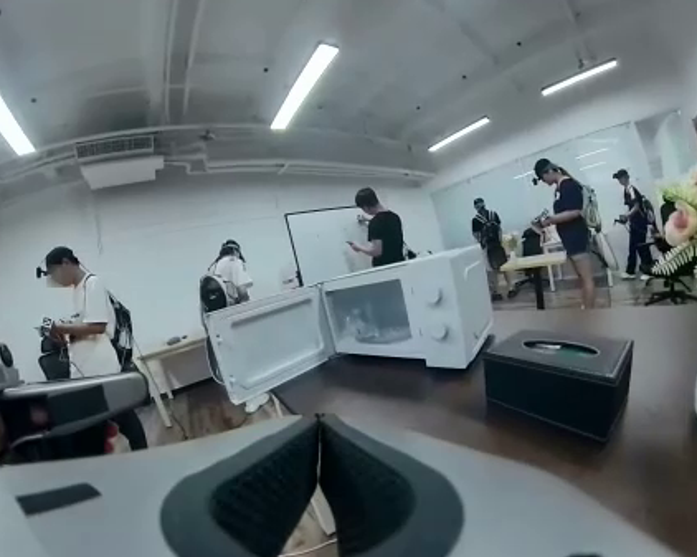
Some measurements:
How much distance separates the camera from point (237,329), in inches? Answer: 23.7 in
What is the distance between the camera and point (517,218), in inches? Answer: 178.6 in
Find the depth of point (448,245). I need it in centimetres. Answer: 593.5 cm
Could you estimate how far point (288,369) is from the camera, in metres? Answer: 0.681 m
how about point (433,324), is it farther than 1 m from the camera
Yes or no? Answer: no
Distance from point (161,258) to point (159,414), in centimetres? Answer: 200.8 cm
